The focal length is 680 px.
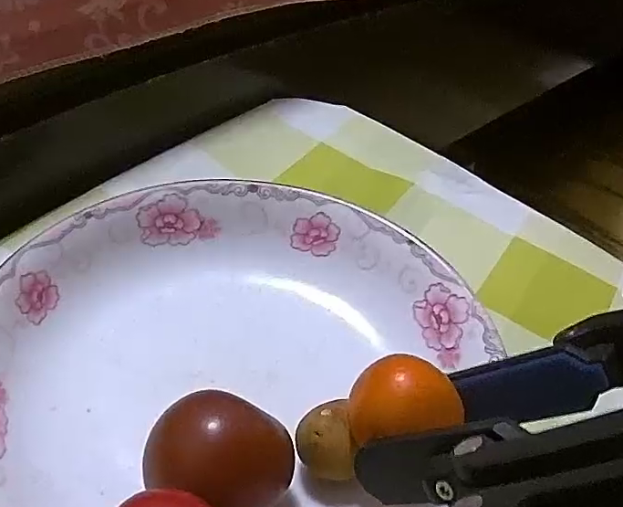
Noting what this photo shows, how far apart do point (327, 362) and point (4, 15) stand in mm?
187

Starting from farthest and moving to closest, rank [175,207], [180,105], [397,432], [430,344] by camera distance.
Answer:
[180,105] > [175,207] > [430,344] > [397,432]

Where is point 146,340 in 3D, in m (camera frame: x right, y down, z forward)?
(-0.058, 0.030, 0.234)

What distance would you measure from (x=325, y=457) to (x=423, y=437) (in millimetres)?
45

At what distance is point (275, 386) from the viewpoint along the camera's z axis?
22.6 cm

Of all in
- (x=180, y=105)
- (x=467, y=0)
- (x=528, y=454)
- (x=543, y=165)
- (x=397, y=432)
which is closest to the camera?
(x=528, y=454)

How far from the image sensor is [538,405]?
165mm

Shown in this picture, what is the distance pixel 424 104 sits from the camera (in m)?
0.515

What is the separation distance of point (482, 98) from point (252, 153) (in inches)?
13.16

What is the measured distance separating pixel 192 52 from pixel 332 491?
0.738 ft

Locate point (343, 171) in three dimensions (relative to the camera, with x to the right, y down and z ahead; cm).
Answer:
(1.6, -4.1, 33.5)

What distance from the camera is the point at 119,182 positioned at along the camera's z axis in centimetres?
30.1

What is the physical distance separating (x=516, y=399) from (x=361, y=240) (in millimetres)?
104

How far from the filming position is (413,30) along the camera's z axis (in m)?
0.461

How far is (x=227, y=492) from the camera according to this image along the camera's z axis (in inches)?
6.44

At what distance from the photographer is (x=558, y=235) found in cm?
31.8

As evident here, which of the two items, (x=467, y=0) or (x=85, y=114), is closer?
(x=85, y=114)

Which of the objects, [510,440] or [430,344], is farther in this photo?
[430,344]

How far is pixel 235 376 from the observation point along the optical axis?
0.744ft

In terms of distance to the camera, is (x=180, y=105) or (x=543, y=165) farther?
(x=543, y=165)

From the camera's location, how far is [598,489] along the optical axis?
9.8cm

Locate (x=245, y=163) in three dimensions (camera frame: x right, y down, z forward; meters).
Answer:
(-0.031, -0.044, 0.328)

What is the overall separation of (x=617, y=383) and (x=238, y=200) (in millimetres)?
162
